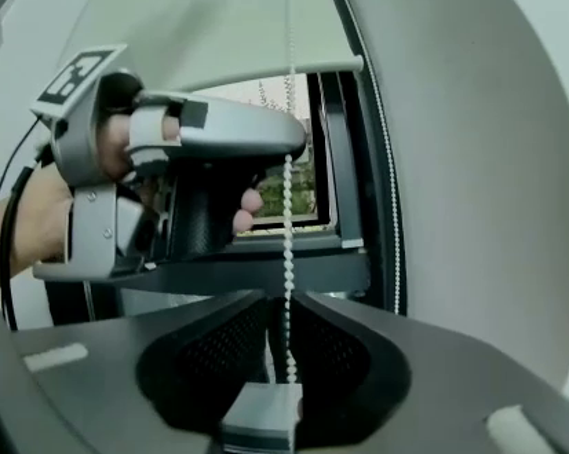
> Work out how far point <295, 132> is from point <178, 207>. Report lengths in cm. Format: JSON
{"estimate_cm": 9.4}
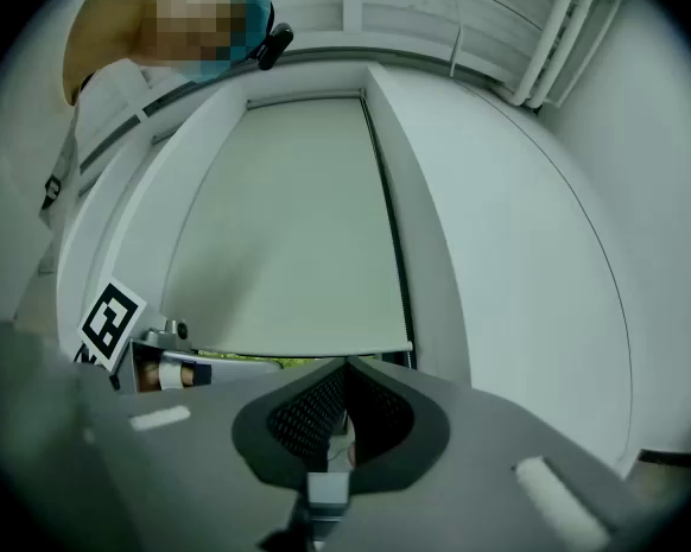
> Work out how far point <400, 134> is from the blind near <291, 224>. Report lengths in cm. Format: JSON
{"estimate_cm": 41.1}
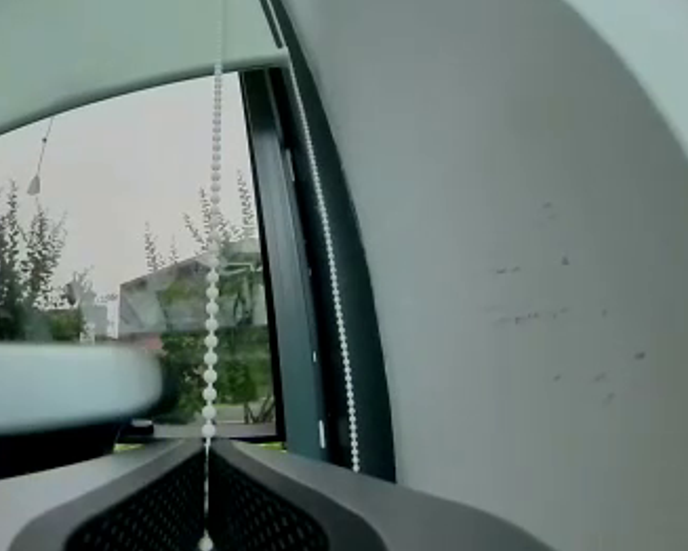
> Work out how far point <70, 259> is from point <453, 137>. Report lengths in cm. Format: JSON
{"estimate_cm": 63.2}
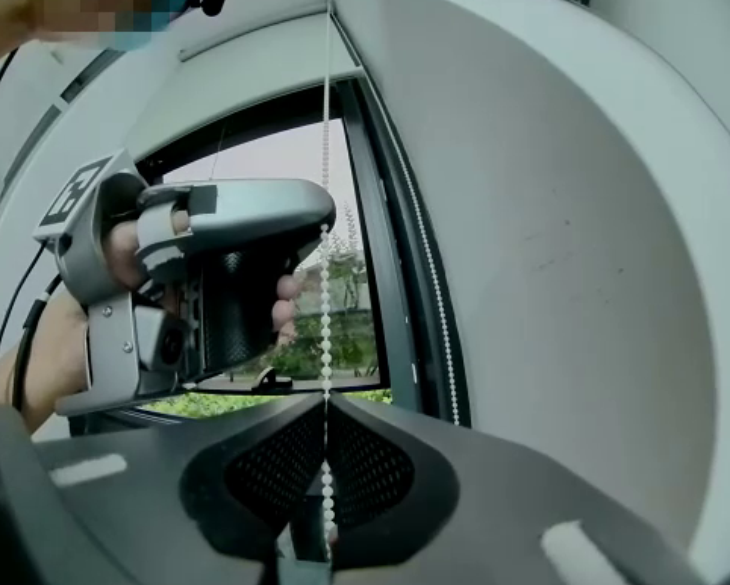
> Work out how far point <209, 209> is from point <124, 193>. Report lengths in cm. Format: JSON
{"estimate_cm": 5.7}
